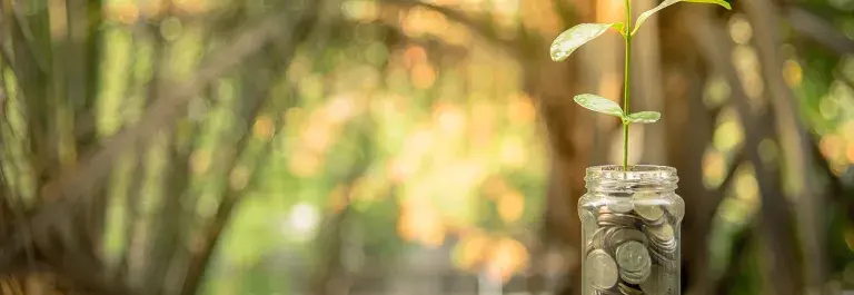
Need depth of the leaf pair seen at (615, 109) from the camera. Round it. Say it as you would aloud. seventy centimetres
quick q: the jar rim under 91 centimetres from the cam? yep
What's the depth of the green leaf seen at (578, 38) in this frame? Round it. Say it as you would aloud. seventy-one centimetres
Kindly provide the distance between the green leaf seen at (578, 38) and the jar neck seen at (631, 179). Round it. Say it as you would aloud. ten centimetres
